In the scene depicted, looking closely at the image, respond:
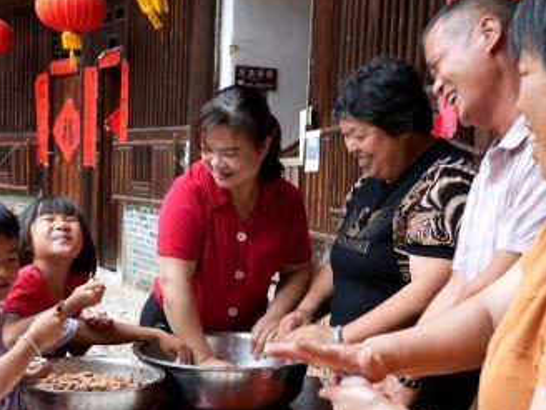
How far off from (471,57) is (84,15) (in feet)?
22.9

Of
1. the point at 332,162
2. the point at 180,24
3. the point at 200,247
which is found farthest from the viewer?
the point at 180,24

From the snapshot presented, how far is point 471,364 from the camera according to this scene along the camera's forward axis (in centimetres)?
160

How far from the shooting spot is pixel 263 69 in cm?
754

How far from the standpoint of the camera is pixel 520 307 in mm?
1099

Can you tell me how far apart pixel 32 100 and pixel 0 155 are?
1.11 meters

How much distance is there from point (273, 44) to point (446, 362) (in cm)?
635

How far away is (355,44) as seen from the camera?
5.30 m

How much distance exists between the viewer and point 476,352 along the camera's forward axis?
5.17ft

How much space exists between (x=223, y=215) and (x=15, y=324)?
2.65ft

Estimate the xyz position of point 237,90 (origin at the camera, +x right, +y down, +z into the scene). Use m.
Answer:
(-0.12, -0.37, 2.58)

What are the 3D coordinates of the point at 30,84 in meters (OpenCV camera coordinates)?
(-3.74, -1.87, 11.82)

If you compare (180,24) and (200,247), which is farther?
(180,24)

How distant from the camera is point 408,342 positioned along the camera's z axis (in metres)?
1.57

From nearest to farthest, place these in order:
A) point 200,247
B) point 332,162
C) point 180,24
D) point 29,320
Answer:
point 29,320 → point 200,247 → point 332,162 → point 180,24

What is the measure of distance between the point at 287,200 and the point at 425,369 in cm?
129

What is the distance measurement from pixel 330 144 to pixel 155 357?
3.59 metres

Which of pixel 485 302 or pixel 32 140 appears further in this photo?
pixel 32 140

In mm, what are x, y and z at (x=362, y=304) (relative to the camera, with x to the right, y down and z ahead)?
(274, 311, 2473)

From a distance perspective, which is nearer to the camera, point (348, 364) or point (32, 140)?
point (348, 364)

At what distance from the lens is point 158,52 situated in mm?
8725

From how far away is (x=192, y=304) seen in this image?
2.52 metres

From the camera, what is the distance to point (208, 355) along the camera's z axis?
2351 millimetres
